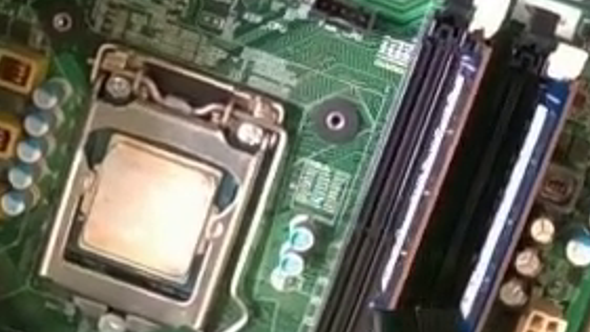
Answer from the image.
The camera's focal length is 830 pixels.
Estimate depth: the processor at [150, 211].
8.5 in
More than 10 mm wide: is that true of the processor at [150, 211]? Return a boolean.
true
